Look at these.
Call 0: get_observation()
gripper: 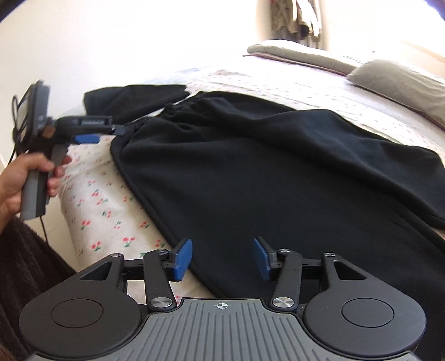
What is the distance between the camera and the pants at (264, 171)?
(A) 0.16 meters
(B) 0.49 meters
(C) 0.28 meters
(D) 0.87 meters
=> C
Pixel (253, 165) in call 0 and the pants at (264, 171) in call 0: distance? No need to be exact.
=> 0.02 meters
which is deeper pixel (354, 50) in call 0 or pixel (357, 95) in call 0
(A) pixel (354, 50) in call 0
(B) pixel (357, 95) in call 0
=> A
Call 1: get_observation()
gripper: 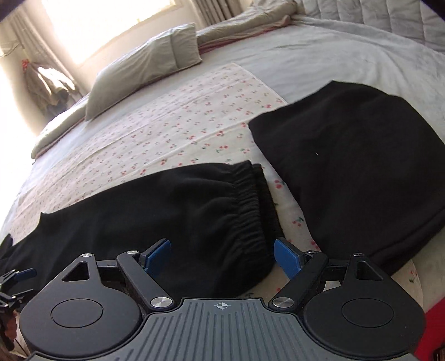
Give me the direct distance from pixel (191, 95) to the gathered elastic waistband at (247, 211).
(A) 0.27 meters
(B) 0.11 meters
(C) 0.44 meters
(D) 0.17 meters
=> C
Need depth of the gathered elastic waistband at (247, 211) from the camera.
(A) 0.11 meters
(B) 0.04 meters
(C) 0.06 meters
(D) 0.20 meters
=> D
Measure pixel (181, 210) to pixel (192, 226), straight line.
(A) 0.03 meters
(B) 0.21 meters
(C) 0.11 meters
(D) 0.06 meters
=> A
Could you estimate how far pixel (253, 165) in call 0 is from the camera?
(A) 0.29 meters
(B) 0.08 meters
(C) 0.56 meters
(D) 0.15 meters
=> A
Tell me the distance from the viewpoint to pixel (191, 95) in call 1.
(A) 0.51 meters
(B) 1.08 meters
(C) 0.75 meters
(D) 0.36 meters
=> A
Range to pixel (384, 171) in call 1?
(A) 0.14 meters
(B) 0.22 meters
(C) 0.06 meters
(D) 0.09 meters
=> A
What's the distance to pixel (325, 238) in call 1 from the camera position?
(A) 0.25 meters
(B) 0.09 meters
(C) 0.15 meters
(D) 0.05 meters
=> C
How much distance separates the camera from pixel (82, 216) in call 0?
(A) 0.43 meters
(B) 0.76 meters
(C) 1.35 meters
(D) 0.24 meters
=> D
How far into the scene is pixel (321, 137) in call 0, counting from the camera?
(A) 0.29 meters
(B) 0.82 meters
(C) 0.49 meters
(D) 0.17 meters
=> A
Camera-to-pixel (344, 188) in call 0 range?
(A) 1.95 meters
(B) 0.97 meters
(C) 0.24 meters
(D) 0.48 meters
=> C
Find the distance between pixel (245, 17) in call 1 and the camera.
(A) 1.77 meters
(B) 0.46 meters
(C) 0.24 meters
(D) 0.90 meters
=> D
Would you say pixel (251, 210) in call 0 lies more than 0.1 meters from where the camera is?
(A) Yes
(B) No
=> A
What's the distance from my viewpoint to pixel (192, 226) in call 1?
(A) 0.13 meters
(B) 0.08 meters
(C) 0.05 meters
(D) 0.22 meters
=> D
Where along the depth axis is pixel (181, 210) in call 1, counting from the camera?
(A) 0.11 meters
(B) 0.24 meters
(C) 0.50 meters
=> B
